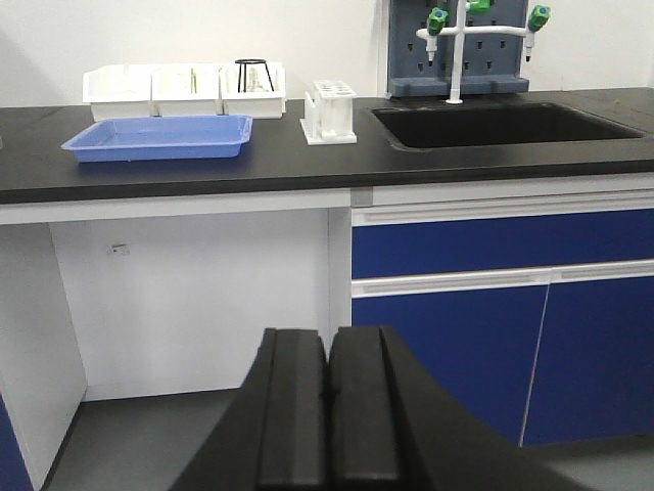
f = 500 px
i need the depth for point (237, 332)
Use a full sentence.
Point (237, 332) appears at a camera distance of 137.5 centimetres.

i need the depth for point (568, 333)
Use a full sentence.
Point (568, 333) appears at a camera distance of 102.7 centimetres.

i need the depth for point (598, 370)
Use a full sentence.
Point (598, 370) appears at a camera distance of 106.9 centimetres.

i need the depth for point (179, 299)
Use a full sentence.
Point (179, 299) appears at a camera distance of 131.9 centimetres.

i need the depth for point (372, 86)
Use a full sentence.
Point (372, 86) appears at a camera distance of 151.5 centimetres.

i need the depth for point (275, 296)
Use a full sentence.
Point (275, 296) appears at a camera distance of 134.3 centimetres.

